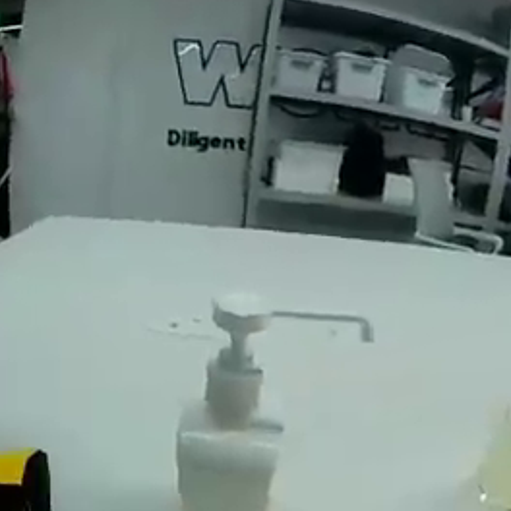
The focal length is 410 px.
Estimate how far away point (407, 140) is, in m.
2.51
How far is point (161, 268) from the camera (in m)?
0.80
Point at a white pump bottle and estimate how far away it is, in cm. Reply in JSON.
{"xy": [229, 461], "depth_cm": 21.3}
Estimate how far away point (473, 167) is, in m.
2.61
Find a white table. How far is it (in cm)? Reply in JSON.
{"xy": [47, 374], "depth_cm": 41.7}
